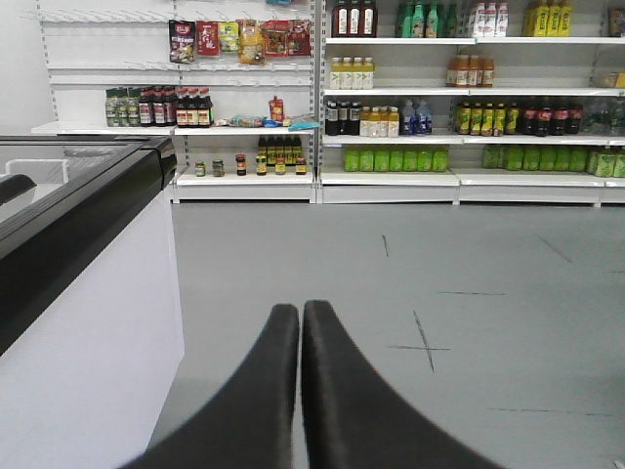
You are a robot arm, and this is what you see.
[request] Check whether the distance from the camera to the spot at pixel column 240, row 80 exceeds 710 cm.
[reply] no
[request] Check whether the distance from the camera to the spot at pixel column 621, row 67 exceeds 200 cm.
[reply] yes
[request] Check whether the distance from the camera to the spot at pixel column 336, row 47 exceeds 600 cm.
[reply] no
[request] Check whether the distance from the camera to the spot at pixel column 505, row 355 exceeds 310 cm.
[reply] no
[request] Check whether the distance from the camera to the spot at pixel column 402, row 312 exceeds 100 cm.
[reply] yes
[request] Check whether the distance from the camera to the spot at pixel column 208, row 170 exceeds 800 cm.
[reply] no
